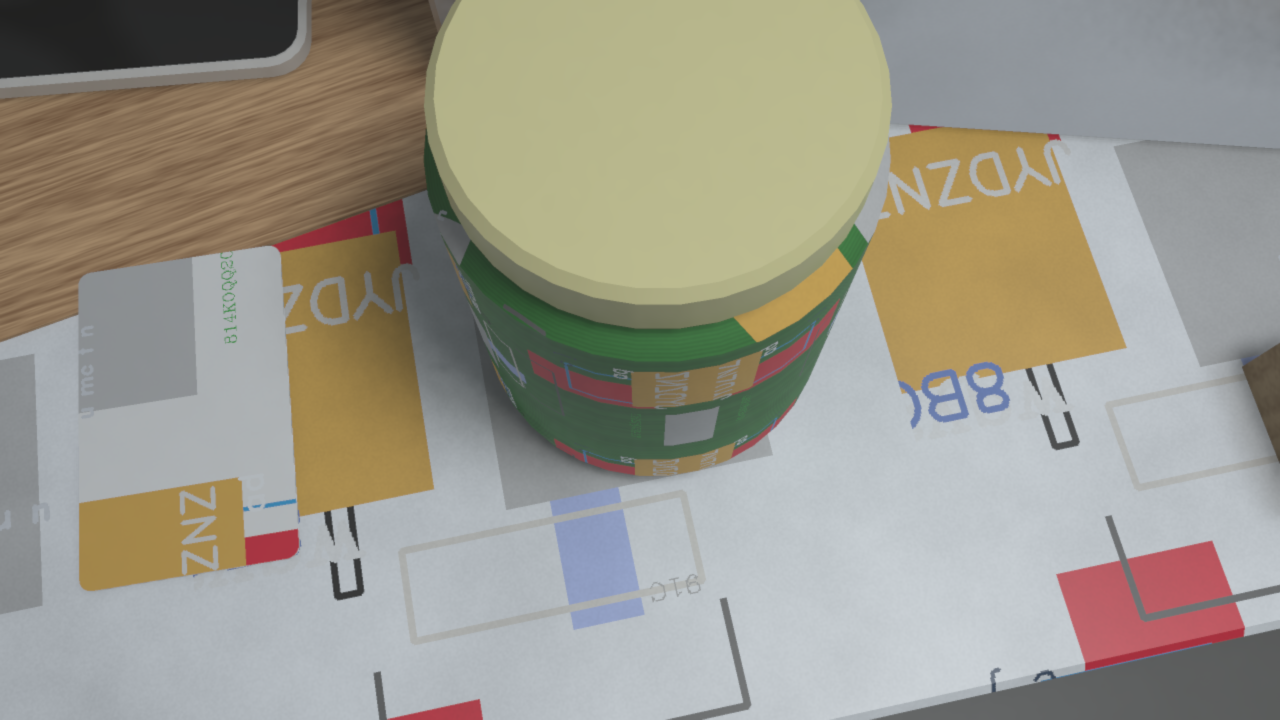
Question: Find the distance between the jar at column 656, row 208 and the camera. Give it in centimetres. Leave out the unit.
Answer: 18

Question: Depth estimate for the spot at pixel column 294, row 521, please. Give it in centimetres. Leave out the unit.
Answer: 28

Question: So how far away from us is the card at column 184, row 420 in this picture? Give it in centimetres. Leave out the unit.
Answer: 29

Question: What's the depth of the spot at pixel column 530, row 552 in this frame? Give it in centimetres. Leave out the unit.
Answer: 28

